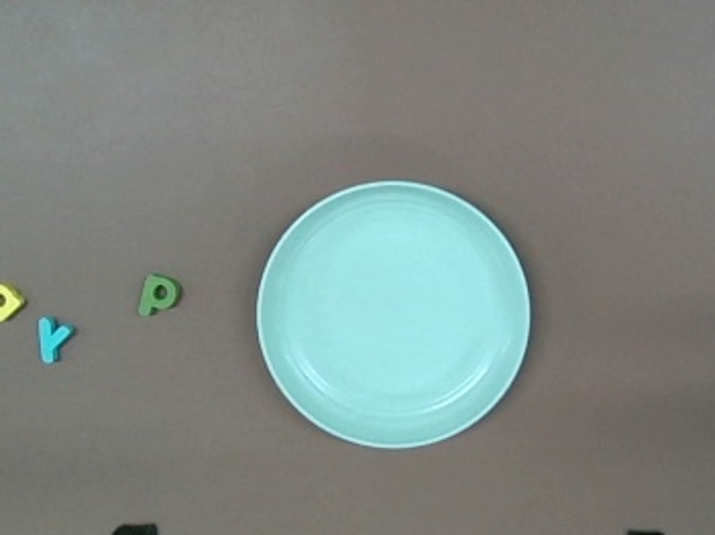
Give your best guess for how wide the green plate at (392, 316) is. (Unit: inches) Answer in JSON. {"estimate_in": 7.8}
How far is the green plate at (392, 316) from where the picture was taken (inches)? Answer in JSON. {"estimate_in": 23.5}
